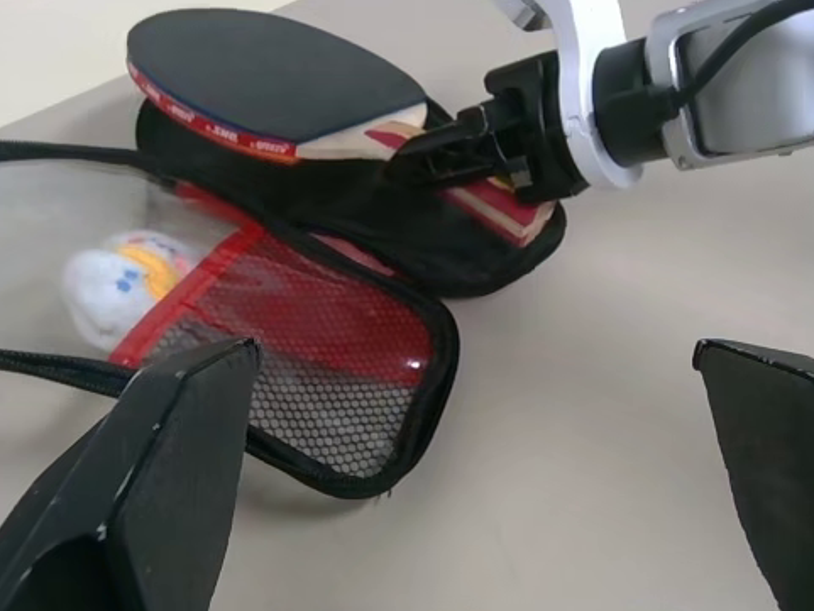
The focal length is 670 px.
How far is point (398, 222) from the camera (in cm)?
32.0
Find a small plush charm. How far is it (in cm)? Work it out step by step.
Location: (122, 276)
Edge pixels: (75, 322), (161, 233)
Span in the image = √((161 − 75)² + (322 − 233)²) = 124 px
Physical span ≈ 5.2 cm
Distance = focal length × physical span / span in the image = 670 × 5.2 / 124 = 28.1 cm
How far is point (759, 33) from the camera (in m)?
0.21
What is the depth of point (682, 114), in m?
0.23
